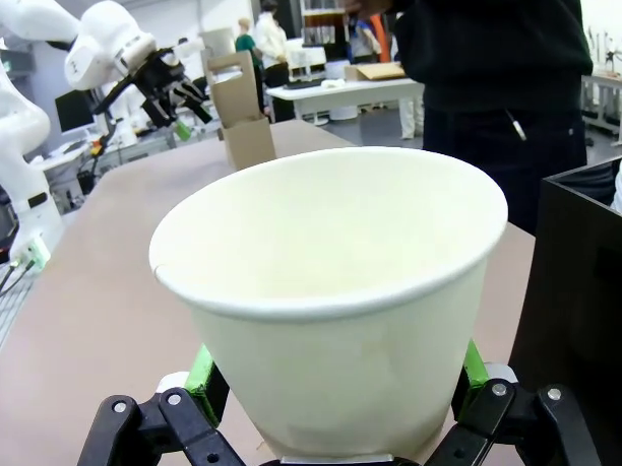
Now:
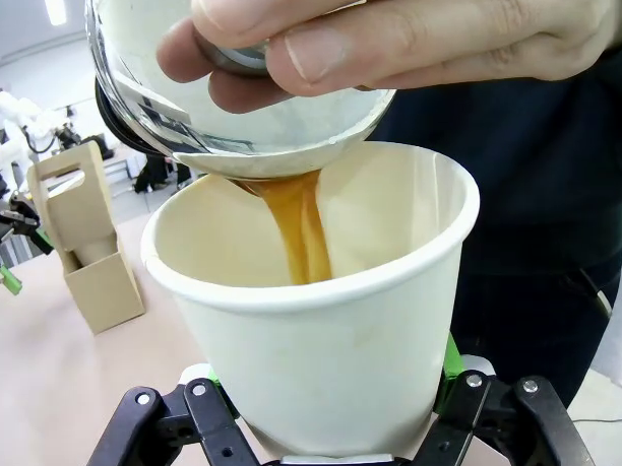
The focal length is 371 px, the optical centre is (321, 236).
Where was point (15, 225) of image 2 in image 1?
[186, 99]
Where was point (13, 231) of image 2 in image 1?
[184, 103]
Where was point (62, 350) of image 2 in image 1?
[211, 182]
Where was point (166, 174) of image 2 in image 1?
hidden
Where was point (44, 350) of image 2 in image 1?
[195, 184]
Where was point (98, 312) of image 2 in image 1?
[244, 157]
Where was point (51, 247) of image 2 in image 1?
[210, 117]
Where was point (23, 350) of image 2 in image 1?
[176, 186]
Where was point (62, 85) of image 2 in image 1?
[164, 38]
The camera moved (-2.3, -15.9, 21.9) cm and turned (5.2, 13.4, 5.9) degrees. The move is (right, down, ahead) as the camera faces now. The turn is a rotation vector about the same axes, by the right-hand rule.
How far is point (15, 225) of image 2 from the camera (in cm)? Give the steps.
In image 1: (186, 99)
Lens distortion: too large to triangulate
Depth ≈ 37.8 cm
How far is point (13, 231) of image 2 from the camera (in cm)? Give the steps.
In image 1: (184, 103)
Lens distortion: too large to triangulate
Depth ≈ 38.0 cm
